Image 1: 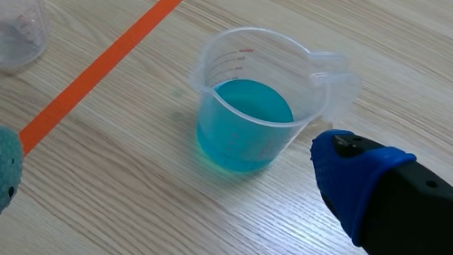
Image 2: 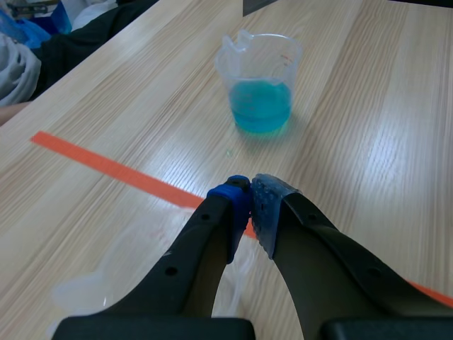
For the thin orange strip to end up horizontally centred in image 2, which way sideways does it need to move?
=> right
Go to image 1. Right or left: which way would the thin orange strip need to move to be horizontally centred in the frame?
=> right
